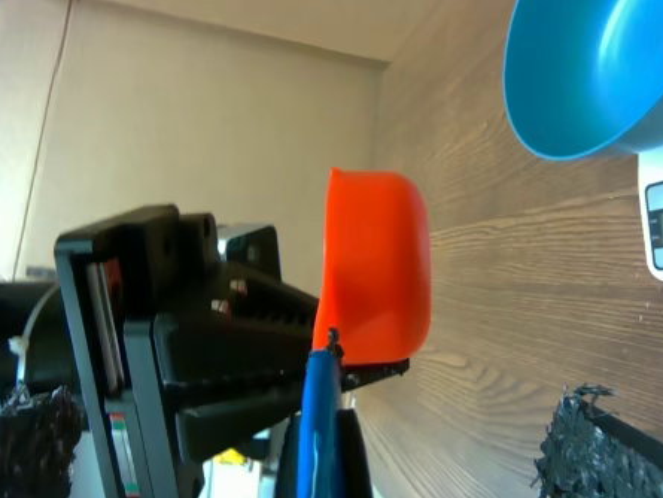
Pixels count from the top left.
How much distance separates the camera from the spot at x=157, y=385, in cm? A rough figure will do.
Approximately 14 centimeters.
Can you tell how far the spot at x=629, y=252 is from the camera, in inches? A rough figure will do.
Approximately 14 inches.
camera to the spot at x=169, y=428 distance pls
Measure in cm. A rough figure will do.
Approximately 15 centimeters.
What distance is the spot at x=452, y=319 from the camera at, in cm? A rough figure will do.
Approximately 61 centimeters.
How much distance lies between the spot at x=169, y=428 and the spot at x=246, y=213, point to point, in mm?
Approximately 821 millimeters.
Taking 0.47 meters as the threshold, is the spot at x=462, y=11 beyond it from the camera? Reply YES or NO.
YES.
